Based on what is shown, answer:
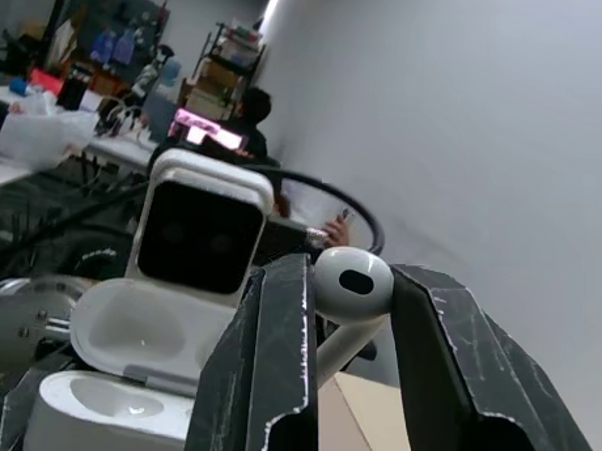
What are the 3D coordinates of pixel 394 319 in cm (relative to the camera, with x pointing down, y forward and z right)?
(1.8, 9.6, 1.8)

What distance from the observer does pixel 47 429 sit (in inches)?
3.79

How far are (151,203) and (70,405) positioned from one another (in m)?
0.089

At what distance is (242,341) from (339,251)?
1.52 inches

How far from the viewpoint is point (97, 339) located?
141mm

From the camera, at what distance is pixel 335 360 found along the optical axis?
0.345 ft

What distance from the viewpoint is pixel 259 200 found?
0.186 metres

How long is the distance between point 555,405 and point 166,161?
148 millimetres

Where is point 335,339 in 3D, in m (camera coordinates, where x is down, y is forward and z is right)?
(0.024, 0.106, 0.007)

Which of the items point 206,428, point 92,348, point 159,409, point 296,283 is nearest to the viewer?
point 206,428

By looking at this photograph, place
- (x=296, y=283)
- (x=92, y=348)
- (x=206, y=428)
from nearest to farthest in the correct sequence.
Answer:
(x=206, y=428), (x=296, y=283), (x=92, y=348)

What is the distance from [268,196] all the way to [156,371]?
0.076 m

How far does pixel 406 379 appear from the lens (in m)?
0.084

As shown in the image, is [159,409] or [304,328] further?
[159,409]

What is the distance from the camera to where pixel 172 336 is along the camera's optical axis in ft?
0.523

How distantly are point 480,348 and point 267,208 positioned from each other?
129mm

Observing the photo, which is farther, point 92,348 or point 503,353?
point 92,348

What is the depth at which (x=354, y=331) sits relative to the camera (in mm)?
103

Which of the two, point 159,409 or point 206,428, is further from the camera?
point 159,409

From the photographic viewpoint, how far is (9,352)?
260 mm

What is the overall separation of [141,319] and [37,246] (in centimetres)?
15.6

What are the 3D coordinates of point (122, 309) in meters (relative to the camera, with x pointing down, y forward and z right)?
(0.025, 0.155, -0.054)

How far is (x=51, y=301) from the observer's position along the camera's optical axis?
0.263 metres
